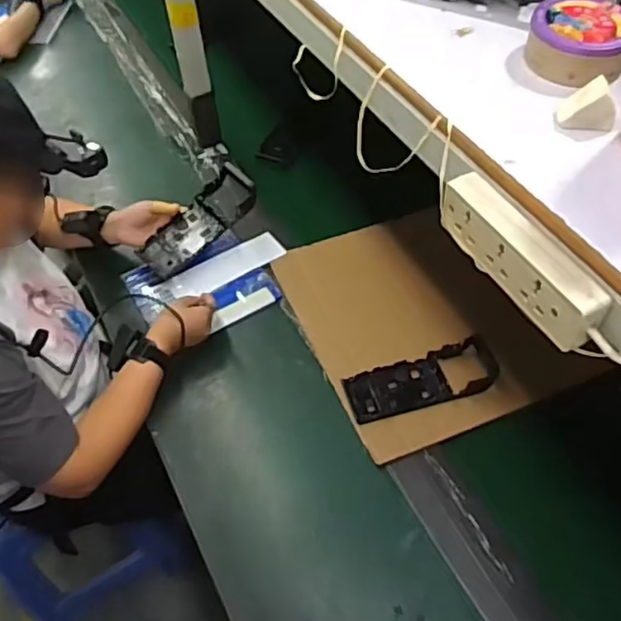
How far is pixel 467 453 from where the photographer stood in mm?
854

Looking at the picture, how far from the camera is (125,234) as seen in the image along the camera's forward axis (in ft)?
3.507

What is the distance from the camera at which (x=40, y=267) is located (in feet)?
3.342

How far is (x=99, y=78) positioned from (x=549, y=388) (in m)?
1.286

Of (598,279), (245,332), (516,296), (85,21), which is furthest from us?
(85,21)

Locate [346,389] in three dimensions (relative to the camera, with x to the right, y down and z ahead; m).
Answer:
(0.054, 0.116, 0.923)

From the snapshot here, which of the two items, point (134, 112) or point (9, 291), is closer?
point (9, 291)

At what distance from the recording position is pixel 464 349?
954 mm

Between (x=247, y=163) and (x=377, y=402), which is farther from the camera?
(x=247, y=163)

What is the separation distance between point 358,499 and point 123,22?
143.2 centimetres

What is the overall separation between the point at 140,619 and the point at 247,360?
0.763 meters

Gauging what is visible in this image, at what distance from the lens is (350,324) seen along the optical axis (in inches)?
39.44

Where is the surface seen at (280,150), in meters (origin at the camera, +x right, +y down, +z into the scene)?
(-0.060, -0.325, 1.302)

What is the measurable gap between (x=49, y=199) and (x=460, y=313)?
74.4 cm

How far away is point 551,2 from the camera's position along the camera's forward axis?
62.7cm

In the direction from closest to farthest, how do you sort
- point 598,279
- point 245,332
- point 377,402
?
point 598,279
point 377,402
point 245,332

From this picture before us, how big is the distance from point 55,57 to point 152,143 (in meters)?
0.530

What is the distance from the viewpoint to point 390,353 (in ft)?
3.136

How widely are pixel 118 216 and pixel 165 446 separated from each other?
0.400 m

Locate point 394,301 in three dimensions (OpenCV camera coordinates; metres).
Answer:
(0.134, -0.014, 1.013)

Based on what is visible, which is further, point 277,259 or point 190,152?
point 190,152

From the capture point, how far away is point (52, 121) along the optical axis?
1.423 meters

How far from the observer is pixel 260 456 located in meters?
0.894
